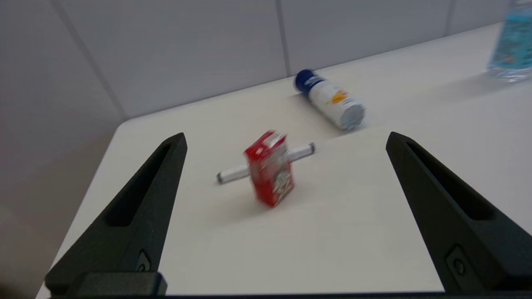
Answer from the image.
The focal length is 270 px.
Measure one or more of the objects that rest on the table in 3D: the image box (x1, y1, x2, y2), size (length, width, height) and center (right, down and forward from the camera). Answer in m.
1. red box: [244, 130, 294, 207], [0.051, 0.025, 0.086], [0.008, 0.030, 0.324] m

